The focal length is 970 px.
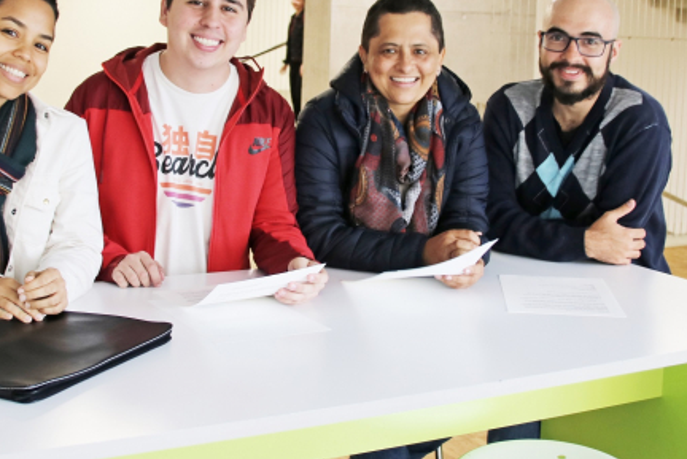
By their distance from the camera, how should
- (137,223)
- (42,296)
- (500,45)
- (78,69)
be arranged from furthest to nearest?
1. (78,69)
2. (500,45)
3. (137,223)
4. (42,296)

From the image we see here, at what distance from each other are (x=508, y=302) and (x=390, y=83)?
0.61 m

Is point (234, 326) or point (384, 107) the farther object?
point (384, 107)

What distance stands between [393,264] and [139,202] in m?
0.58

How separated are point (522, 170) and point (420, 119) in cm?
38

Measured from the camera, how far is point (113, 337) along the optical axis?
1.51 m

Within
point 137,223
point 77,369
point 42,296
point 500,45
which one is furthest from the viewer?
point 500,45

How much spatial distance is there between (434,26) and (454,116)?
0.74 ft

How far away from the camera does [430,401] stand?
55.1 inches

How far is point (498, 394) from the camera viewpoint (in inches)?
57.6

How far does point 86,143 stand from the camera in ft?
6.26

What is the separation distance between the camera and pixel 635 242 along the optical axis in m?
2.31

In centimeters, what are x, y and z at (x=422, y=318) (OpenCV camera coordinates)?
(15, 16, 179)

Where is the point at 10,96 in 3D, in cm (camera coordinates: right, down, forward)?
(-62, -25, 178)

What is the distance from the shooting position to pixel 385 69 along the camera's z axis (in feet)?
7.31

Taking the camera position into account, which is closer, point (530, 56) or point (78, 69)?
point (530, 56)

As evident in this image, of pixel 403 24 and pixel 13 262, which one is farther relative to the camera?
pixel 403 24

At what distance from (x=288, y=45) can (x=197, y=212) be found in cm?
673

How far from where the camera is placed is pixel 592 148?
8.03ft

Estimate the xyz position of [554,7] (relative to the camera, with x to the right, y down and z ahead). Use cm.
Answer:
(54, -57, 249)

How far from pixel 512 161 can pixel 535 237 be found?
10.3 inches

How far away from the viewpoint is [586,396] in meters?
1.75

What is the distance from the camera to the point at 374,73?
2.26m
